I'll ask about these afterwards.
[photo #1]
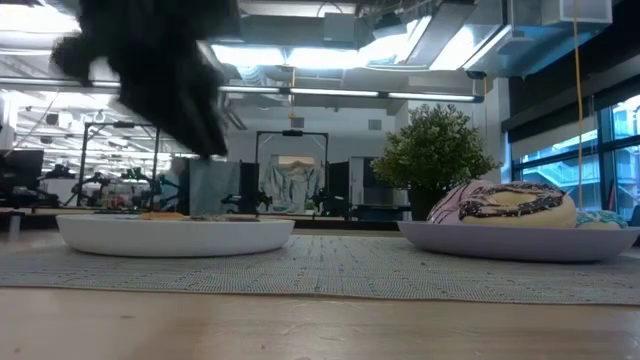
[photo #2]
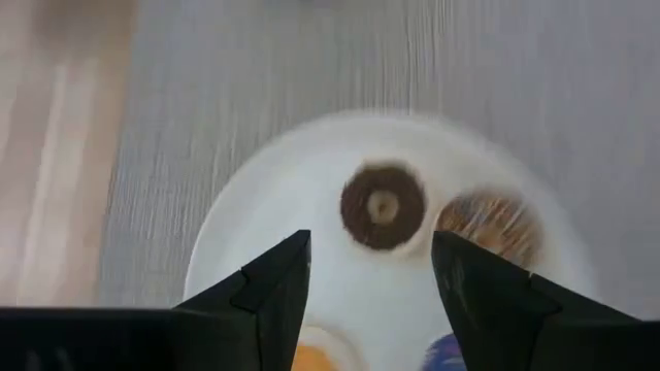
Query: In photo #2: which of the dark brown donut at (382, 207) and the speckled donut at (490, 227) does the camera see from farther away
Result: The dark brown donut
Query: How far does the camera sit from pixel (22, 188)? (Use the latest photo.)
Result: 26.9 cm
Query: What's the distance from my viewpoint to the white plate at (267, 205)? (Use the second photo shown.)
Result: 19.1 cm
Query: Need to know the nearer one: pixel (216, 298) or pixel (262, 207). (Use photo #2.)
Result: Pixel (216, 298)
